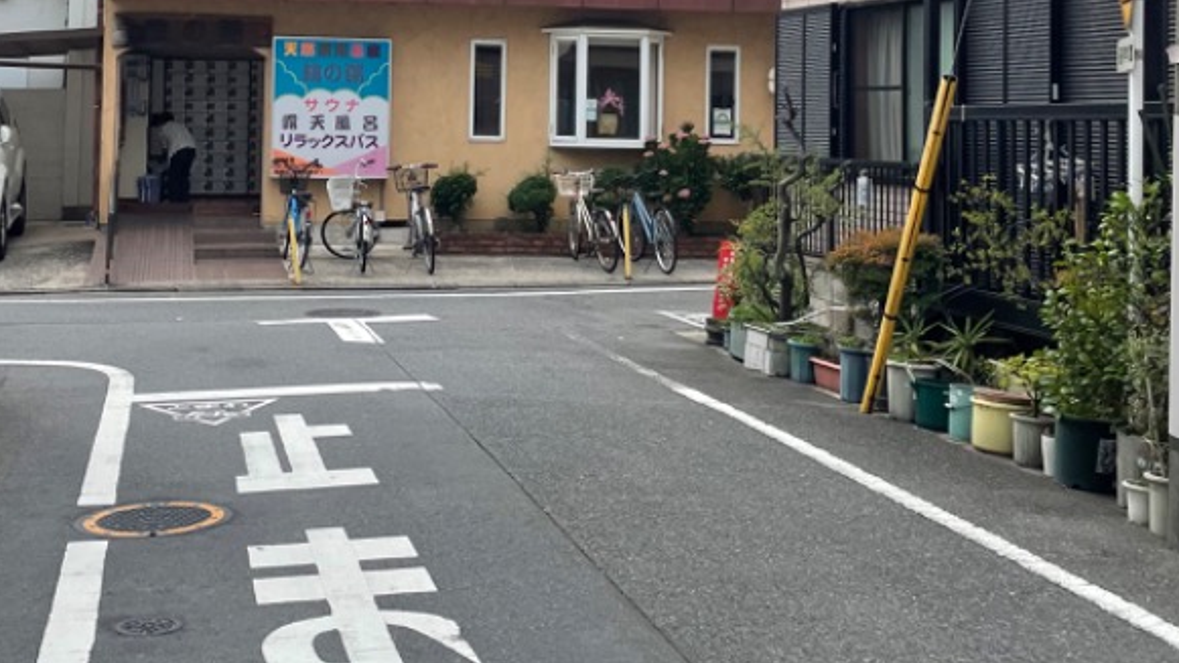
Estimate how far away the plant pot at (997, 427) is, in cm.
810.2
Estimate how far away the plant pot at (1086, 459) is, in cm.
721.9
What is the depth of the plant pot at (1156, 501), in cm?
639.6
